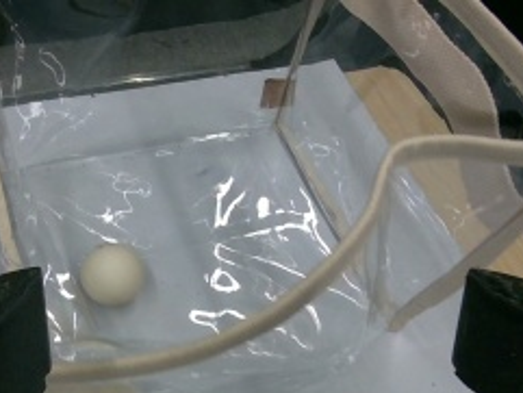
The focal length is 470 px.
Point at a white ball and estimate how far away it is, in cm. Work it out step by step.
Pixel: (111, 276)
Endpoints: (81, 274), (144, 274)
Size in the image = 144 − 81 = 63 px
Real size ≈ 4.2 cm
Distance = focal length × real size ÷ size in the image = 470 × 4.2 ÷ 63 = 31.3 cm
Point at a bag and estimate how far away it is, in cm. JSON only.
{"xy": [254, 168], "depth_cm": 39.3}
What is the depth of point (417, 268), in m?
0.367
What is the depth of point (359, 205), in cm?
39.0
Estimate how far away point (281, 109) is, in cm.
39.7
